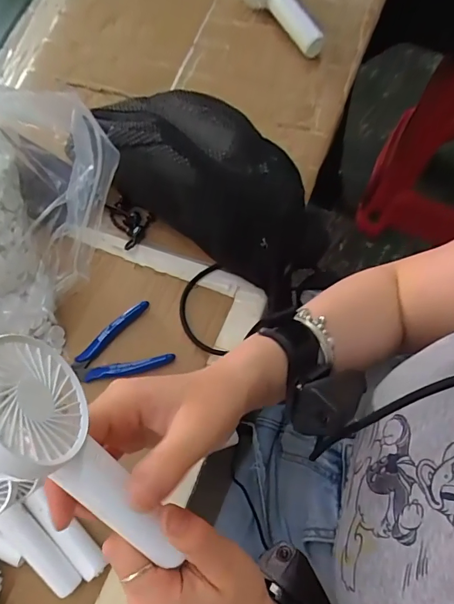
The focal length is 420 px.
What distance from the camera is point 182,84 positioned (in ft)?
1.809

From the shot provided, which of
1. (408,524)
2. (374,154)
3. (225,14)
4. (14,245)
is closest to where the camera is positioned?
(408,524)

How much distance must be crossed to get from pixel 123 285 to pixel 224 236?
11.6 cm

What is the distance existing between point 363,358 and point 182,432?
0.206 metres

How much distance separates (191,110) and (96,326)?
0.796 feet

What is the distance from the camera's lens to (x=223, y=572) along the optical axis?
0.197 meters

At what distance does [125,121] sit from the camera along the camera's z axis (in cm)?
42.9

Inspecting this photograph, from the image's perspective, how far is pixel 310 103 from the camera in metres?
0.539

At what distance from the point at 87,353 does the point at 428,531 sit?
1.032 ft

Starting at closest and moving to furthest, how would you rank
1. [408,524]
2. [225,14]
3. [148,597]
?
[148,597] < [408,524] < [225,14]

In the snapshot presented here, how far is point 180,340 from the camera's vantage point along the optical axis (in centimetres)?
40.7

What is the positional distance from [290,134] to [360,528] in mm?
423

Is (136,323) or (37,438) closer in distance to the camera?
(37,438)

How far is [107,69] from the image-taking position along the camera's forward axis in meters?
0.580

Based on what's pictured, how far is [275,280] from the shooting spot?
0.429 metres

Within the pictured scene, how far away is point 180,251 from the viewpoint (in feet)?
1.504

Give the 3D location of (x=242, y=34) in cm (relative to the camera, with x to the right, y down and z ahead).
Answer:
(1.2, -31.2, 58.6)

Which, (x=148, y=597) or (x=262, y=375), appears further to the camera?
(x=262, y=375)

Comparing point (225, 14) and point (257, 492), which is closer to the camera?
point (257, 492)

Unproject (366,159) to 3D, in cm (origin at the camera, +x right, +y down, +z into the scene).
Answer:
(40.1, -39.6, 139.8)

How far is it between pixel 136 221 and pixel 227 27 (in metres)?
0.290

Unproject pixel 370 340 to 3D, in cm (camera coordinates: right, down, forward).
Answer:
(11.1, 3.5, 34.3)

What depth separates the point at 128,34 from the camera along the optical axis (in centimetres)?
60.6
